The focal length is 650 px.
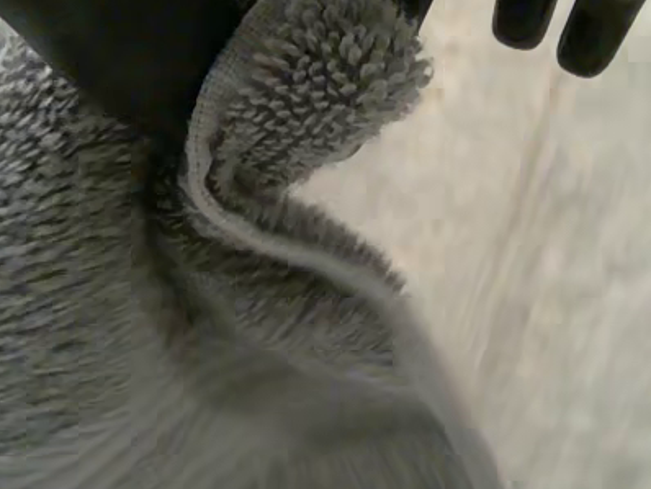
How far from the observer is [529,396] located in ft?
1.828

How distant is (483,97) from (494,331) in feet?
0.878

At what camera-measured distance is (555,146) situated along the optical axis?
64.2 centimetres

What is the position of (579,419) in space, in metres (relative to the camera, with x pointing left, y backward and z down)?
(-0.209, -0.532, 0.144)

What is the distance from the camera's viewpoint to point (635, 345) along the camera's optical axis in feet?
1.755

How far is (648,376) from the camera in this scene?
521 millimetres

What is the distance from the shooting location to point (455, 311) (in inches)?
24.38

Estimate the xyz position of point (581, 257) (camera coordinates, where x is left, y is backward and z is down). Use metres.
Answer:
(-0.233, -0.584, 0.012)

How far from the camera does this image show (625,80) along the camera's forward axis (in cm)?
63.5

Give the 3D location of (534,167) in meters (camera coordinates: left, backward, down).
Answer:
(-0.210, -0.643, -0.078)

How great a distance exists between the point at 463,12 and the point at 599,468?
528 mm

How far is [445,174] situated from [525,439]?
0.280 metres

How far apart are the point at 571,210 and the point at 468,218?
0.100 m

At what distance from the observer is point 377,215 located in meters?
0.706

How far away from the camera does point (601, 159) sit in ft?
2.011

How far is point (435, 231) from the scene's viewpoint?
0.664m
